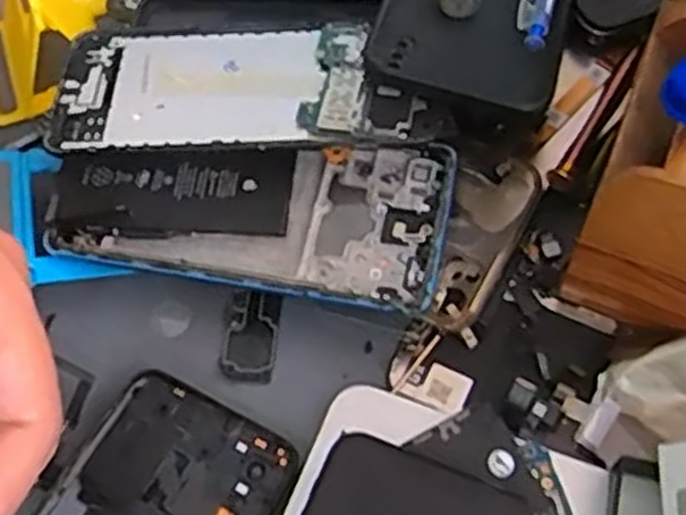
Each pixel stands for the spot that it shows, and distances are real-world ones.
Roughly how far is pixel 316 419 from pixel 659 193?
0.521ft

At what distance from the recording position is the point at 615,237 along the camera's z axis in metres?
0.30

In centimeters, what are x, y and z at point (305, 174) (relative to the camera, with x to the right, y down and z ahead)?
(-1.6, -3.6, 36.0)

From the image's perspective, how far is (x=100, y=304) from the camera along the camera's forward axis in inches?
14.01

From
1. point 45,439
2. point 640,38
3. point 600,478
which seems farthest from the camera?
point 640,38

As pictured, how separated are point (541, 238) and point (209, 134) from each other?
0.15m

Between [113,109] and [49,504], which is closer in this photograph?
[49,504]

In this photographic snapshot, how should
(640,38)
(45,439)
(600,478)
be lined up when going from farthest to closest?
(640,38) > (600,478) > (45,439)

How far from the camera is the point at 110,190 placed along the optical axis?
357mm

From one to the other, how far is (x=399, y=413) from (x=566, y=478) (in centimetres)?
6.4

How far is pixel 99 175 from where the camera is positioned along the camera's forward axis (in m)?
0.36

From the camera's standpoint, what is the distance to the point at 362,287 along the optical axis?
1.096 feet

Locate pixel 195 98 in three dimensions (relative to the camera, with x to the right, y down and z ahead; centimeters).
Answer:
(-6.2, -6.7, 35.2)

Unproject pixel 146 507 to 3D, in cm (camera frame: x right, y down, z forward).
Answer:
(-7.1, 9.0, 31.6)

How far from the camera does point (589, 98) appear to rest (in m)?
0.38

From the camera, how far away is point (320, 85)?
13.89 inches

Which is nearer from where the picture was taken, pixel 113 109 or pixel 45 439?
pixel 45 439

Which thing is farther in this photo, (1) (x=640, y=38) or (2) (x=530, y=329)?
(1) (x=640, y=38)

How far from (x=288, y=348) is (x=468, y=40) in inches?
6.08

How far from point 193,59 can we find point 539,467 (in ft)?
0.73

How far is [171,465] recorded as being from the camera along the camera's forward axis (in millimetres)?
323

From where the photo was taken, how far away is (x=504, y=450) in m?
0.30

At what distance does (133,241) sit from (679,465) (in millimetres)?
222
